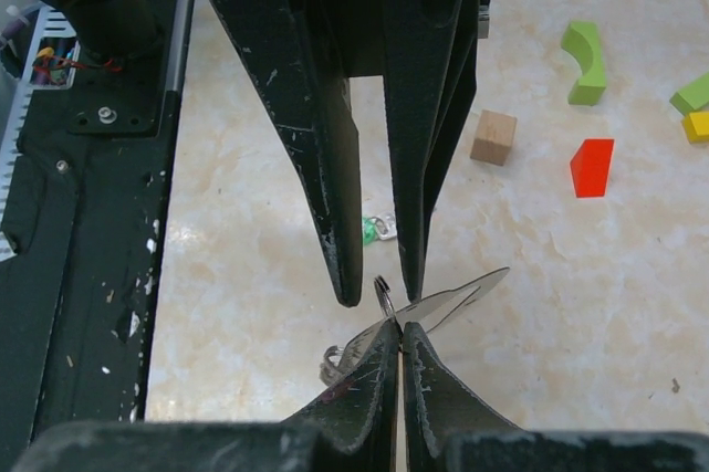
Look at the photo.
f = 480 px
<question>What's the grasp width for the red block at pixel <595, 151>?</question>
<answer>3.2 cm</answer>
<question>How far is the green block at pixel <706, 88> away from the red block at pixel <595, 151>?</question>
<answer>15.2 cm</answer>
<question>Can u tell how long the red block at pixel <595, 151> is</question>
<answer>4.8 cm</answer>
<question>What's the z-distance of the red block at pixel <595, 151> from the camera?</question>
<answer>38.8 cm</answer>
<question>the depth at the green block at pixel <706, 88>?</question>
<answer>44.0 cm</answer>
